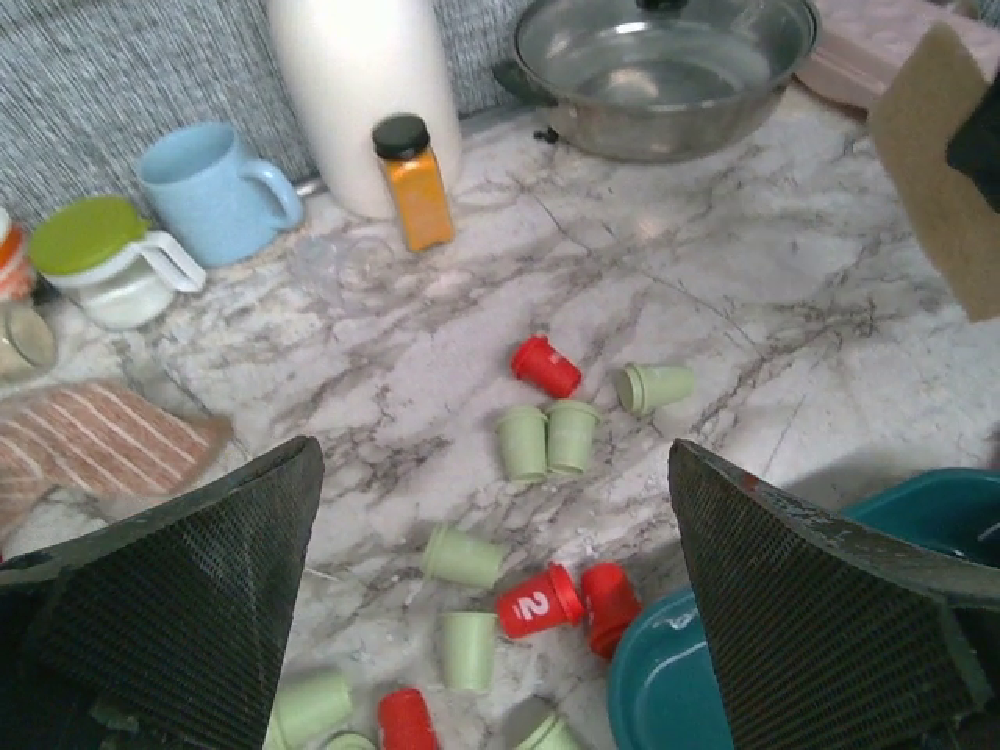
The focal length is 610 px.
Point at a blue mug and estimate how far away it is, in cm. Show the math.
Pixel: (221, 199)
Opposite edges: (176, 129), (258, 249)
Size in the image = √((258 − 176)² + (249 − 129)²) = 145 px
Real size ≈ 12.2 cm
Distance = focal length × real size ÷ size in the image = 610 × 12.2 ÷ 145 = 51.3 cm
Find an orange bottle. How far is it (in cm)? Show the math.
Pixel: (400, 136)
Opposite edges: (393, 116), (436, 245)
Size in the image = √((436 − 393)² + (245 − 116)²) = 136 px
Real size ≈ 10.9 cm
Distance = focal length × real size ÷ size in the image = 610 × 10.9 ÷ 136 = 48.9 cm
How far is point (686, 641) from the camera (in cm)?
32.6
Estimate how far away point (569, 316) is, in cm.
47.3
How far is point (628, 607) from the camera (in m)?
0.319
